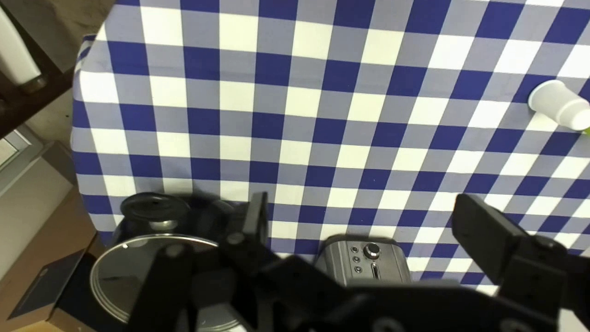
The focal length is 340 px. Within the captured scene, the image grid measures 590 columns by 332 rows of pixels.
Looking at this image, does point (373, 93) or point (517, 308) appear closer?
point (517, 308)

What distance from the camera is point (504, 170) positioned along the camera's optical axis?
21.10 inches

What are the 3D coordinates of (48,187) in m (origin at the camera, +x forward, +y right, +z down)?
(1.276, -0.931, 0.079)

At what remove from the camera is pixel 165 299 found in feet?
0.281

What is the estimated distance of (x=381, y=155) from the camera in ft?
1.679

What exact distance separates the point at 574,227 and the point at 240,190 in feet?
1.978

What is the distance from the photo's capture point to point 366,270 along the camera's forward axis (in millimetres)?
545

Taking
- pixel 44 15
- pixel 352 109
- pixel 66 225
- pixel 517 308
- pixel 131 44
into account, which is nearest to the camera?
pixel 517 308

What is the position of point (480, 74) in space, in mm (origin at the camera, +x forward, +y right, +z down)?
(444, 243, -121)

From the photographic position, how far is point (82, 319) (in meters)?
0.784

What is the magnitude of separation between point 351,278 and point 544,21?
42.7cm

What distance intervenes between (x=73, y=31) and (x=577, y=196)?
1.633 m

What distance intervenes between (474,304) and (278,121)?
15.90 inches

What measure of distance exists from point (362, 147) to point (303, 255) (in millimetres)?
253

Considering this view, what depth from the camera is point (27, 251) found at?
41.80 inches

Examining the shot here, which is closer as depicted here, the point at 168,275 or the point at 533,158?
the point at 168,275

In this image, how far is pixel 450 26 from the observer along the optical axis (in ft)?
1.342

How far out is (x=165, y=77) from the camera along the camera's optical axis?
0.435 meters

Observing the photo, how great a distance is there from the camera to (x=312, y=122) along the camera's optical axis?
0.478 metres

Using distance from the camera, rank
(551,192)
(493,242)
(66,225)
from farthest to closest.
(66,225) → (551,192) → (493,242)

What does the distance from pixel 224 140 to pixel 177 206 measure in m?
0.119

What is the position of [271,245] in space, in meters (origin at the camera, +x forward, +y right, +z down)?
(0.621, -0.045, 0.144)

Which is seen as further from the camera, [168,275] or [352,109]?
[352,109]
